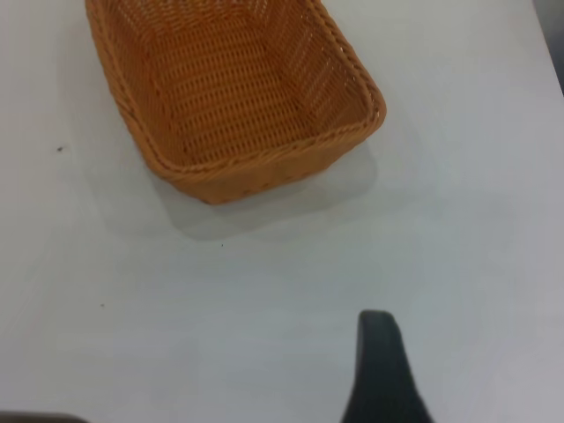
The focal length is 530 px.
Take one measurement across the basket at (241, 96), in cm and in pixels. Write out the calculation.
Real size ≈ 20.6 cm
Edge pixels: (120, 112), (346, 42)
Size in the image = sqrt((346 - 120)^2 + (112 - 42)^2) = 237 px
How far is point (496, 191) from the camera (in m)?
0.500
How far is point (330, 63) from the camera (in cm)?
48.9
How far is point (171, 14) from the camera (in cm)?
56.4
